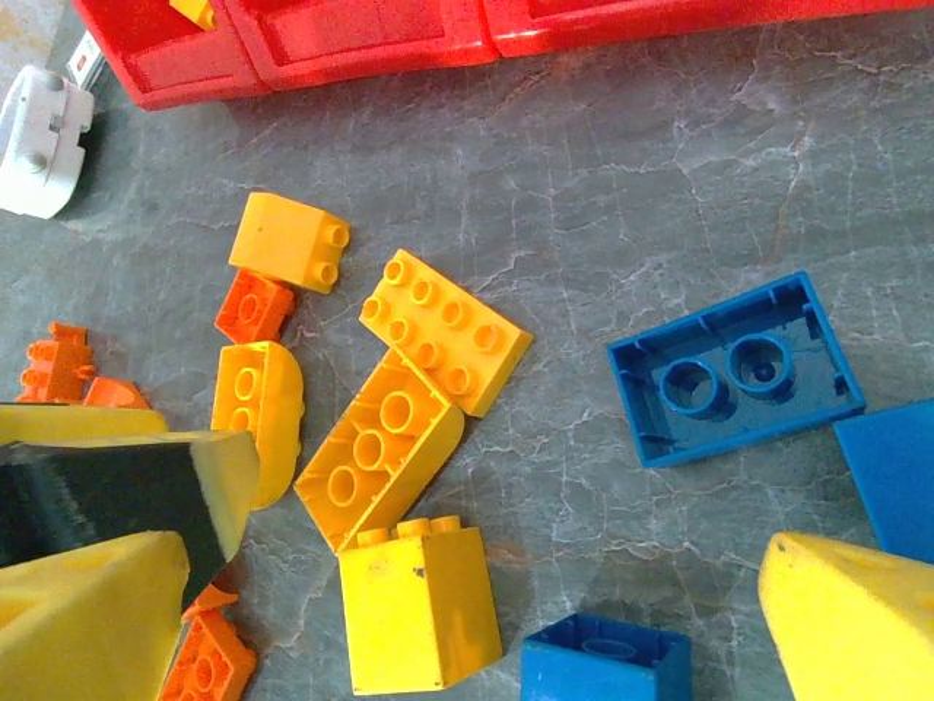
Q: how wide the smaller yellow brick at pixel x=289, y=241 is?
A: about 4.1 centimeters
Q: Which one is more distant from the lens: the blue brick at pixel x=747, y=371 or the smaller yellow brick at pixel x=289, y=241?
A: the smaller yellow brick
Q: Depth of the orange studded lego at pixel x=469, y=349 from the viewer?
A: about 18.6 centimeters
